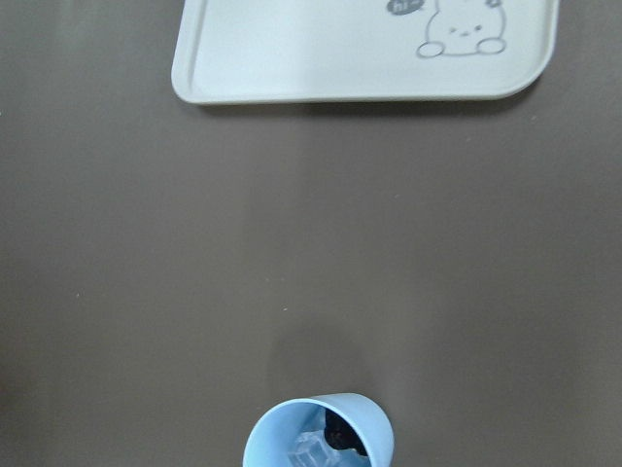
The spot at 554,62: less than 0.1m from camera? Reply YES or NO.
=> NO
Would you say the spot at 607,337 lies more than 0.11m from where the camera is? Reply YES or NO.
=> YES
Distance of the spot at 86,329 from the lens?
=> About 0.414m
